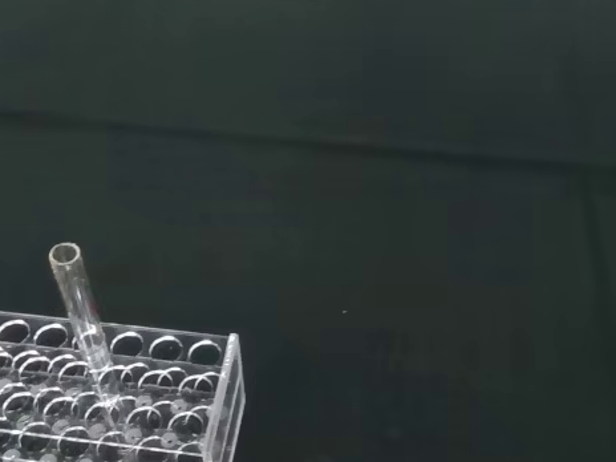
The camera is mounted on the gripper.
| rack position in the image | (40, 405) |
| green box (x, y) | Not in this picture |
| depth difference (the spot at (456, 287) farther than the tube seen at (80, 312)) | 154 mm |
